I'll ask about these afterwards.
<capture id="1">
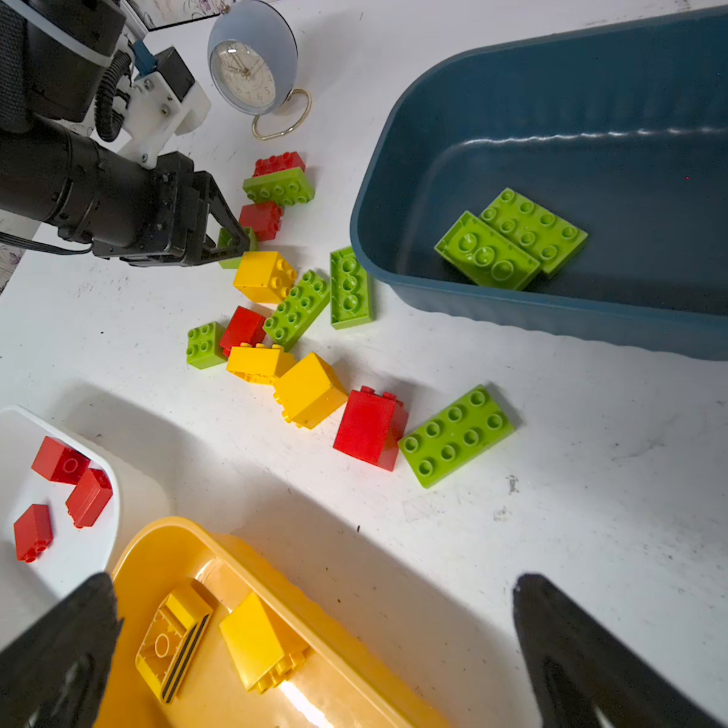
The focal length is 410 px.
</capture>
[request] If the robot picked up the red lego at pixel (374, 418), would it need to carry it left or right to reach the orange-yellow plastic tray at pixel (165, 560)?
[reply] Left
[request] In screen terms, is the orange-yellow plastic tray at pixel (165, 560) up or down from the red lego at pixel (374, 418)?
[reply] Down
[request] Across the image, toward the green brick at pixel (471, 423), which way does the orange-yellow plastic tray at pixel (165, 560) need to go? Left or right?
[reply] Right
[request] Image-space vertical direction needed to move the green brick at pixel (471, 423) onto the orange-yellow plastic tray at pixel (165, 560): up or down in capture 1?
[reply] Down
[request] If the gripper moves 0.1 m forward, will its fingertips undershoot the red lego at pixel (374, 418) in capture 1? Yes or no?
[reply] Yes
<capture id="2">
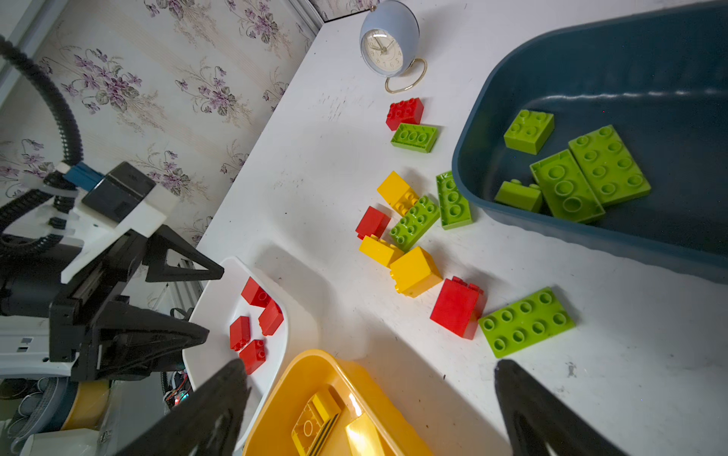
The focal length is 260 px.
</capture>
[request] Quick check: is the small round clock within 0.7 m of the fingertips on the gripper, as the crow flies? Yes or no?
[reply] Yes
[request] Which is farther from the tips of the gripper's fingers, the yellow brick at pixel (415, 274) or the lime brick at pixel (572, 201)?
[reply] The lime brick
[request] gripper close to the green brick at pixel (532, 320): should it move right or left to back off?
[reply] Left
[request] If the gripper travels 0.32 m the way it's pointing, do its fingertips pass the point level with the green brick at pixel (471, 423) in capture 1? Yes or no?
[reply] Yes
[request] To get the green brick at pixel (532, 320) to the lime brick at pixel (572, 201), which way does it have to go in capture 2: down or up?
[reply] Up
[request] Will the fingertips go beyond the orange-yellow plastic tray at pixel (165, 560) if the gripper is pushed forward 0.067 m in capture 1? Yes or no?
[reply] No
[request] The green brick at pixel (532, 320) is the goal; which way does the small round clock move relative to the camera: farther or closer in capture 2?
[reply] Closer
